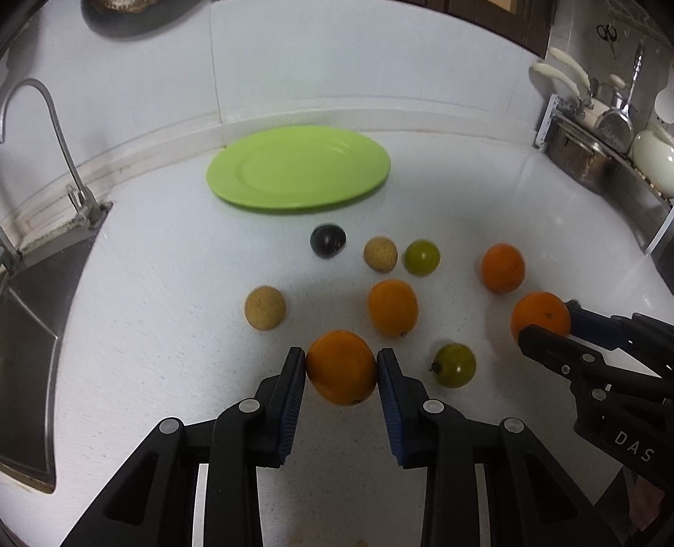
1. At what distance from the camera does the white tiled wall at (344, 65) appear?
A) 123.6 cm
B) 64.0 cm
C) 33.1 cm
C
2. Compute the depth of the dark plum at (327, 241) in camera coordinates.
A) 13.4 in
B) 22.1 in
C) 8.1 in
C
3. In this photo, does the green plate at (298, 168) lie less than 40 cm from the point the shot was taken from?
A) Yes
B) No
A
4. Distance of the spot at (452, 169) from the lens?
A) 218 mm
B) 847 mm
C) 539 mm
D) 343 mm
D
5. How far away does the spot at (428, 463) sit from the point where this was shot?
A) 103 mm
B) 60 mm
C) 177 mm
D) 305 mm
B
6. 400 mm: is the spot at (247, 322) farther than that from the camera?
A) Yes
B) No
B
